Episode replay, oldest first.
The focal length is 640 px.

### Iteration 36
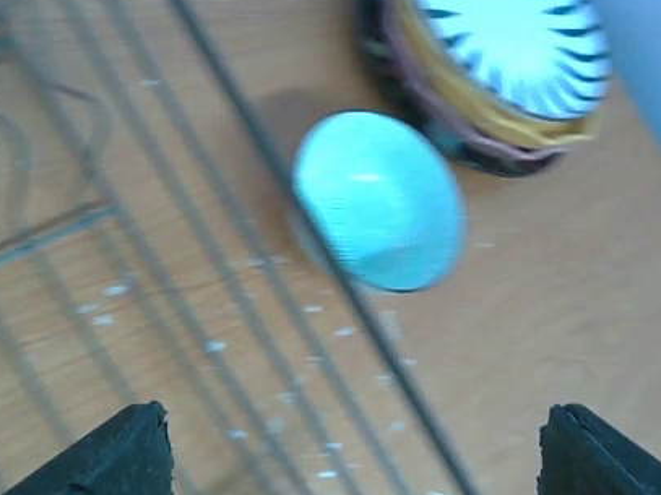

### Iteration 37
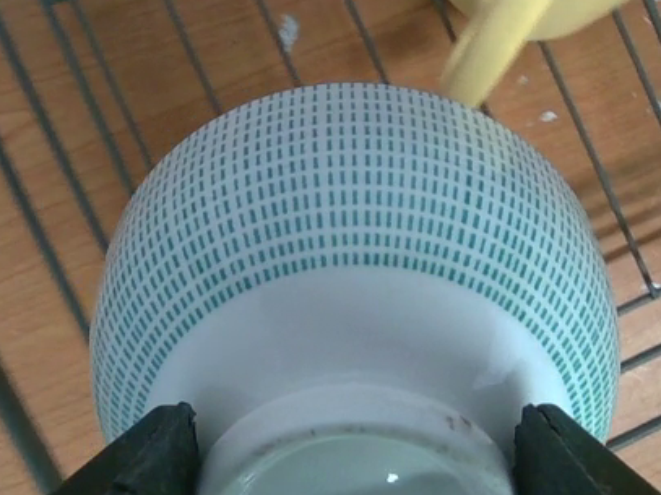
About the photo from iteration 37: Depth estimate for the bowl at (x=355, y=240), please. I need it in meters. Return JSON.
{"answer_m": 0.092}
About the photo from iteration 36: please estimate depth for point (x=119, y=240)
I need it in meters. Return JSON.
{"answer_m": 0.335}
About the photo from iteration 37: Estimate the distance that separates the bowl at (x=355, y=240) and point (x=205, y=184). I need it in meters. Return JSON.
{"answer_m": 0.028}
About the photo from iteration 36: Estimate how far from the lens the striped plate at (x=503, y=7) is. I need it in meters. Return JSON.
{"answer_m": 0.485}
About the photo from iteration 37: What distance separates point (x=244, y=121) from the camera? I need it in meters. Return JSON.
{"answer_m": 0.107}
